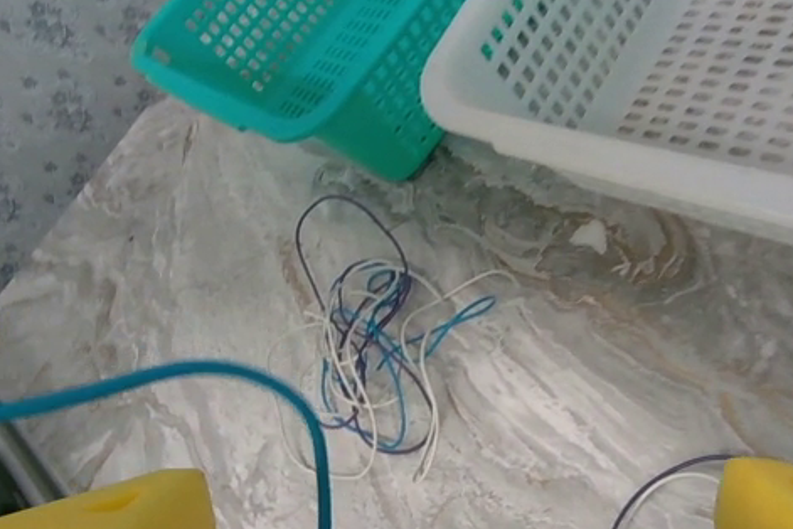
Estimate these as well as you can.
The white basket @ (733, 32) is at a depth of 0.363 m.
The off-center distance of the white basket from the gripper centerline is 0.154 m right.
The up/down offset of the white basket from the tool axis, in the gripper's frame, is 0.024 m up.
